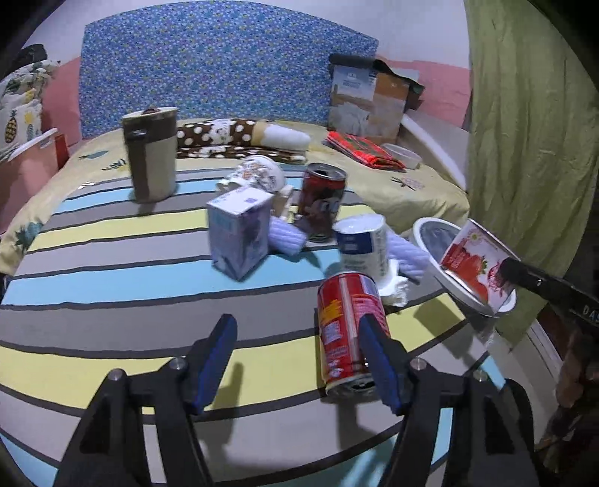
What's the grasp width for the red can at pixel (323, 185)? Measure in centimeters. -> 4.6
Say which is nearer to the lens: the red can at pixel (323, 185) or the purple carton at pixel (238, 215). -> purple carton
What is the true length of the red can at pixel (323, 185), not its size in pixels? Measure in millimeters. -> 93
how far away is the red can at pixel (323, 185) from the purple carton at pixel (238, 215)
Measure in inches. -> 4.3
